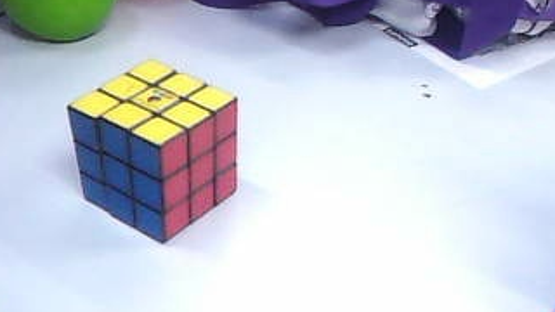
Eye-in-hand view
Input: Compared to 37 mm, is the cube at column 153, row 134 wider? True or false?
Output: True
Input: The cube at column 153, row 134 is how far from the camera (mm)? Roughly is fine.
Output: 351 mm
